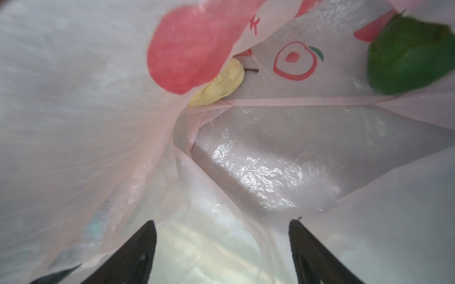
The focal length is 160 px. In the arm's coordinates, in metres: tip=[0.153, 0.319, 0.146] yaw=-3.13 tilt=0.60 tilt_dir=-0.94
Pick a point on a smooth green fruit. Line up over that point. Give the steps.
Smooth green fruit: at (406, 54)
Spot straight below the gripper: (256, 178)
Offset right in the picture ≈ 0.134 m
Offset up in the picture ≈ 0.118 m
Picture right, in the arm's axes = (cos(yaw), sin(yaw)) = (cos(-3.13), sin(-3.13)) = (-1.000, -0.012)
Picture up, in the arm's axes = (-sin(yaw), cos(yaw)) = (0.012, -1.000)
Move = offset right × picture right + offset up × picture up = 0.134 × (-1.000, -0.012) + 0.118 × (0.012, -1.000) = (-0.133, -0.120) m
Target = tip + move = (0.153, 0.319) + (-0.133, -0.120) = (0.020, 0.199) m
Distance to move = √((-0.133)² + (-0.120)²) = 0.179 m
Lined up before moving (within 0.02 m)? 0.179 ≥ 0.02, so no
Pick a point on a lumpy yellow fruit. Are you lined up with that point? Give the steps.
Lumpy yellow fruit: at (221, 84)
Spot straight below the gripper: (256, 178)
Offset right in the picture ≈ -0.039 m
Offset up in the picture ≈ 0.114 m
Picture right, in the arm's axes = (cos(yaw), sin(yaw)) = (cos(-3.13), sin(-3.13)) = (-1.000, -0.012)
Picture up, in the arm's axes = (-sin(yaw), cos(yaw)) = (0.012, -1.000)
Move = offset right × picture right + offset up × picture up = -0.039 × (-1.000, -0.012) + 0.114 × (0.012, -1.000) = (0.040, -0.114) m
Target = tip + move = (0.153, 0.319) + (0.040, -0.114) = (0.193, 0.205) m
Distance to move = √(0.040² + (-0.114)²) = 0.121 m
Lined up (within 0.02 m)? 0.121 ≥ 0.02, so no
